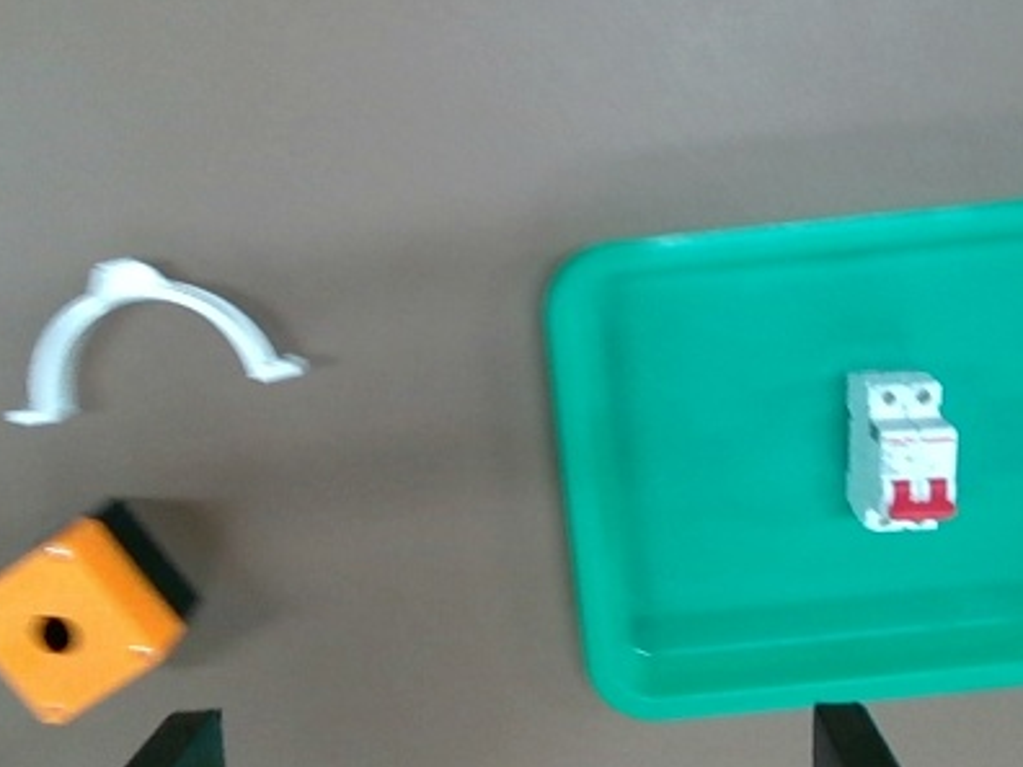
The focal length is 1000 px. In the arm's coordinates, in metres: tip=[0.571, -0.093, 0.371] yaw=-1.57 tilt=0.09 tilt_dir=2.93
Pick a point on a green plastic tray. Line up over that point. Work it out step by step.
Green plastic tray: at (605, 486)
Spot straight below the gripper: (568, 341)
Offset right in the image: about 0.018 m
Offset up in the image: about -0.081 m
Image right, in the arm's axes = (cos(yaw), sin(yaw)) = (cos(-1.57), sin(-1.57)) = (0.001, -1.000)
Image up, in the arm's axes = (-sin(yaw), cos(yaw)) = (1.000, 0.001)
Move = offset right * image right + offset up * image up = 0.018 * (0.001, -1.000) + (-0.081) * (1.000, 0.001) = (-0.081, -0.018) m
New position = tip + move = (0.571, -0.093) + (-0.081, -0.018) = (0.490, -0.111) m
Distance to move = sqrt((-0.081)^2 + (-0.018)^2) = 0.083 m
Lined up before the move (within 0.02 m)? 0.083 >= 0.02, so no
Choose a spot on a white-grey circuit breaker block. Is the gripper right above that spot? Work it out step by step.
White-grey circuit breaker block: at (900, 450)
Spot straight below the gripper: (568, 341)
Offset right in the image: about 0.157 m
Offset up in the image: about -0.047 m
Image right, in the arm's axes = (cos(yaw), sin(yaw)) = (cos(-1.57), sin(-1.57)) = (0.001, -1.000)
Image up, in the arm's axes = (-sin(yaw), cos(yaw)) = (1.000, 0.001)
Move = offset right * image right + offset up * image up = 0.157 * (0.001, -1.000) + (-0.047) * (1.000, 0.001) = (-0.047, -0.157) m
New position = tip + move = (0.571, -0.093) + (-0.047, -0.157) = (0.524, -0.250) m
Distance to move = sqrt((-0.047)^2 + (-0.157)^2) = 0.164 m
Lined up (within 0.02 m)? 0.164 >= 0.02, so no
